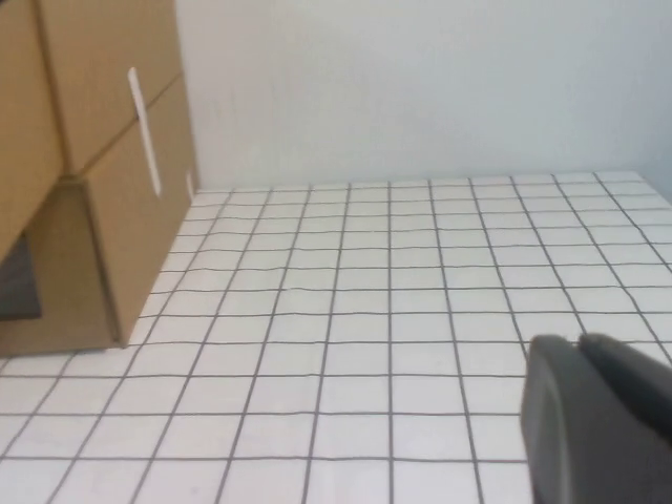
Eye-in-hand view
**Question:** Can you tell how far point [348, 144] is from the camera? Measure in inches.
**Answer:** 28.9

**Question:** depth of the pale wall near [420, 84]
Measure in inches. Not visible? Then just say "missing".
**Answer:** 27.5

